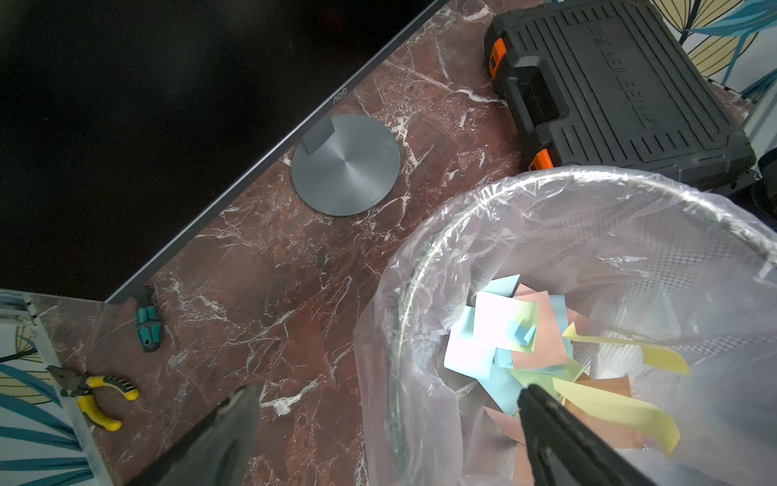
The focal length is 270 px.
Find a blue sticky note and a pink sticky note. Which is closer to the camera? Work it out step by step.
Blue sticky note: pixel (468, 353), depth ≈ 30.0 cm
Pink sticky note: pixel (548, 355), depth ≈ 27.1 cm
Comparison: 27.1 < 30.0
Closer: pink sticky note
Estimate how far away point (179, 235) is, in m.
0.270
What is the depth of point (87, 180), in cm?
18.8
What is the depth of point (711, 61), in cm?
53.5
